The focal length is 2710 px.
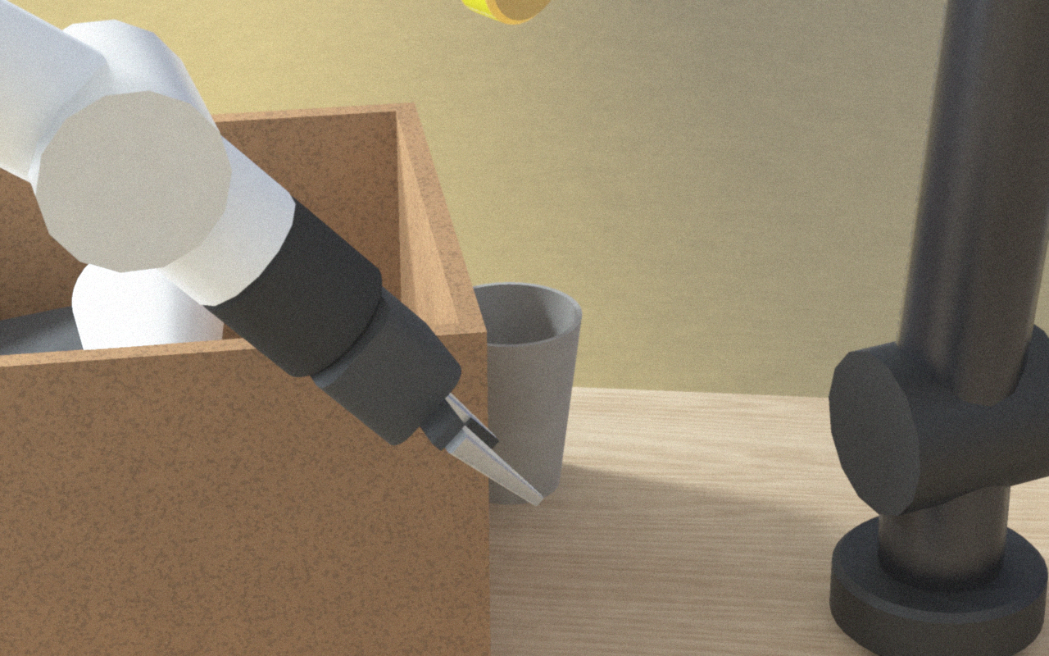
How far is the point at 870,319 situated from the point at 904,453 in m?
1.955

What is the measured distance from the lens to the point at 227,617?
4.401ft

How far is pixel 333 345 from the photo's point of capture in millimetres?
1096

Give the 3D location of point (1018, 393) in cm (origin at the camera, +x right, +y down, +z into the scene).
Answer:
(25.3, 3.3, 138.7)

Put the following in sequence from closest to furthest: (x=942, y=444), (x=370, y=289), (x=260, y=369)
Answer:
(x=370, y=289) < (x=260, y=369) < (x=942, y=444)

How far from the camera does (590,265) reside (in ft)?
11.353

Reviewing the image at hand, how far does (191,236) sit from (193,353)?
0.771ft

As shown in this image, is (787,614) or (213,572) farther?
(787,614)

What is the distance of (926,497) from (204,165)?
1.639 feet

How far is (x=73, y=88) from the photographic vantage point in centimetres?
102.5

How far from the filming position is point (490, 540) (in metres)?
1.547

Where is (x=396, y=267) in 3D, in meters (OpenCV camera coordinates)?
(-0.075, -0.035, 1.590)

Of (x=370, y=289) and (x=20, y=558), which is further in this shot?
(x=20, y=558)

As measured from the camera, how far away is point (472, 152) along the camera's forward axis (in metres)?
3.797

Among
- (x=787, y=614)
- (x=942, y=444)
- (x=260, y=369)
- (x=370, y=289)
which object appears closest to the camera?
(x=370, y=289)

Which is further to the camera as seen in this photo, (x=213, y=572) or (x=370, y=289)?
(x=213, y=572)

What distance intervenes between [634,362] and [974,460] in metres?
1.838

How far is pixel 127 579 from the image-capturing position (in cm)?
132.3

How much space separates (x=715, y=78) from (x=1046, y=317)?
887 millimetres

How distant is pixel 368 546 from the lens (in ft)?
4.382

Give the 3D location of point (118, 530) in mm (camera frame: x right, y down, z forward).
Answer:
(-196, 98, 1310)

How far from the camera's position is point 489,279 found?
342.4 centimetres

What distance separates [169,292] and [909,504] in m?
0.391
